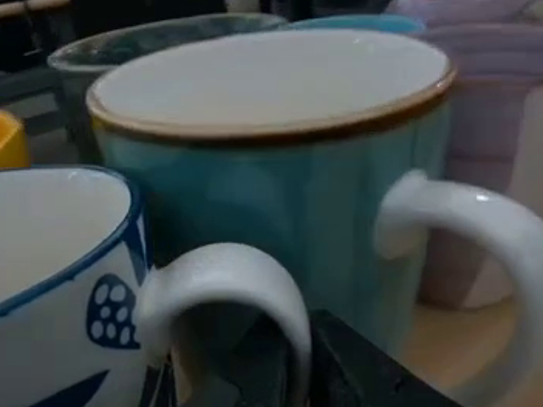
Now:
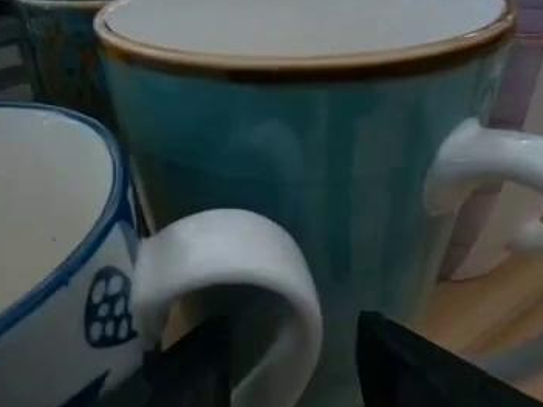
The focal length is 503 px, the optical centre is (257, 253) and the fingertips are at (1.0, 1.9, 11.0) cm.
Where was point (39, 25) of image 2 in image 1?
[73, 84]
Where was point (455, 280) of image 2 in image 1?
[467, 309]
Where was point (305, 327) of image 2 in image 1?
[291, 345]
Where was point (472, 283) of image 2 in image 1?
[486, 312]
